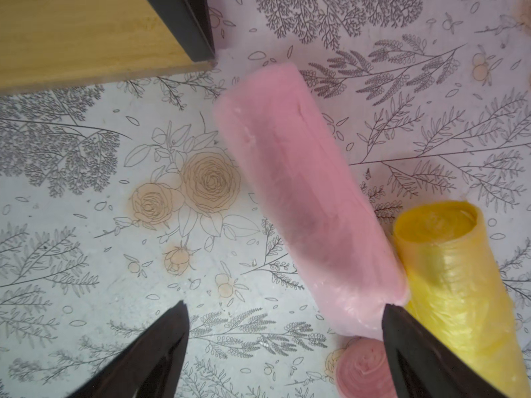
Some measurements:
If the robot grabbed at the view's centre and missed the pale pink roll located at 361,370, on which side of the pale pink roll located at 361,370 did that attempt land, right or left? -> left
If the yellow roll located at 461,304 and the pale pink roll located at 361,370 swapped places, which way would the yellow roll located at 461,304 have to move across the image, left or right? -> left
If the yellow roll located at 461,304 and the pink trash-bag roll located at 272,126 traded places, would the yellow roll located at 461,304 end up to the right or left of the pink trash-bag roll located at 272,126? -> left
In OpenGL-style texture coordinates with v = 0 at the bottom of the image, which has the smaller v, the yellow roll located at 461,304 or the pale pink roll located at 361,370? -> the pale pink roll
